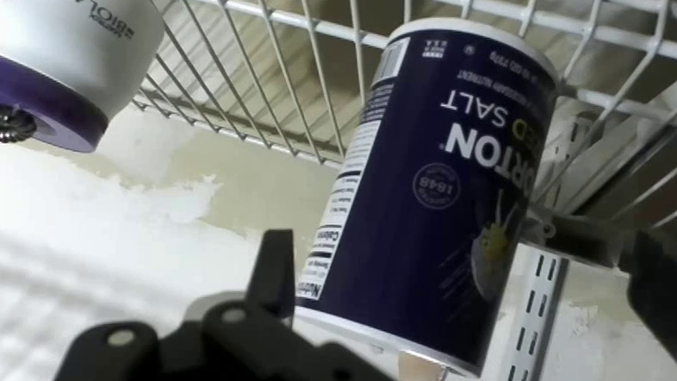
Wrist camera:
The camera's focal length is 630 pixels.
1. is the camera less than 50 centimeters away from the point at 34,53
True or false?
True.
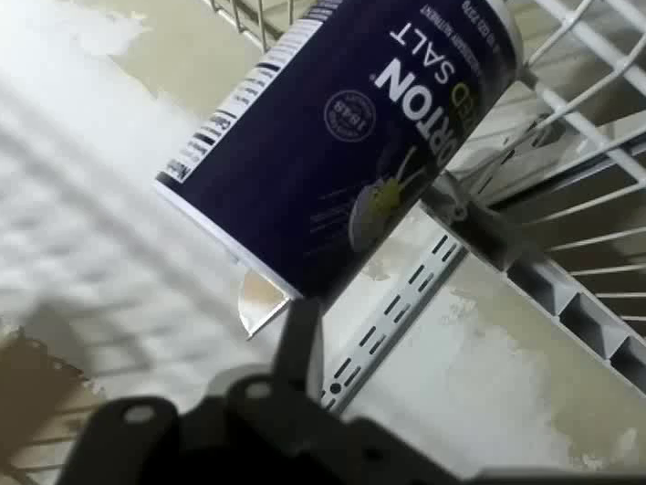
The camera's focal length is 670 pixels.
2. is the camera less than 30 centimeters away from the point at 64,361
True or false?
False.
